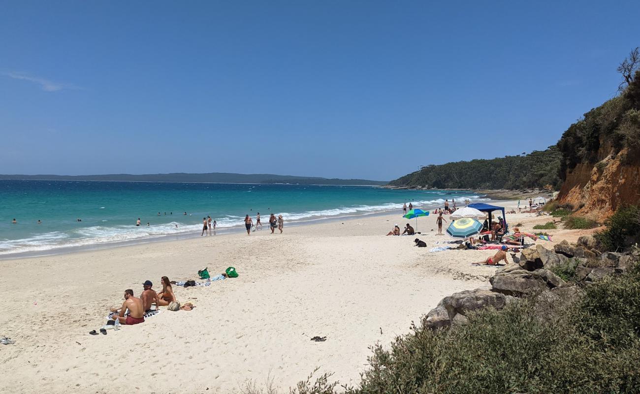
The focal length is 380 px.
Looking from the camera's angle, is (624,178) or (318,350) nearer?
(318,350)

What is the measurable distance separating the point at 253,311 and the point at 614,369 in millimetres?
7020

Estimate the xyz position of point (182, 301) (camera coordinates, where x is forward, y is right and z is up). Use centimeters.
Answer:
(976, -351, -265)

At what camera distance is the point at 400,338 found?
4.23 m

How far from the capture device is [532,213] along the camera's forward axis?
30750 millimetres

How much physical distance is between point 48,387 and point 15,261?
506 inches

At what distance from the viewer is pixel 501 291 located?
7254 mm

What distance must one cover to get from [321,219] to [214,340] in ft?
97.8

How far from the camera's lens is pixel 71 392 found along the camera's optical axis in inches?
219

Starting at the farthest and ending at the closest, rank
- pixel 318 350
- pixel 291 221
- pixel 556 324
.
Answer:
1. pixel 291 221
2. pixel 318 350
3. pixel 556 324

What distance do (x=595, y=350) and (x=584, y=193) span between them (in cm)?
2074

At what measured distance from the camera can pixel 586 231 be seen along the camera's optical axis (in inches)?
591

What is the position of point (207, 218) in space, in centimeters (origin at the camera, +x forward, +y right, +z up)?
(3341, -986, -187)

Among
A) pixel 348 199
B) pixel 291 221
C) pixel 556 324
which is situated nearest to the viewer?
pixel 556 324

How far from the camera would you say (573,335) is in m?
3.88

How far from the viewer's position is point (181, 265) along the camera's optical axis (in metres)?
14.8

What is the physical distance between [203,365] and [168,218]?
31.0 metres

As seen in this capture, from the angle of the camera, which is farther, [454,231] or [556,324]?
[454,231]

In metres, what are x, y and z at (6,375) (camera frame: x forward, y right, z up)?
(6.06, -4.96, -2.82)

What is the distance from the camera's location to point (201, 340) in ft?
23.9

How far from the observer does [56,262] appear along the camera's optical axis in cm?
1539

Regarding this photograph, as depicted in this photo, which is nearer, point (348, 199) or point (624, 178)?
point (624, 178)

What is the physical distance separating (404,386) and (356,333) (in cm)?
438
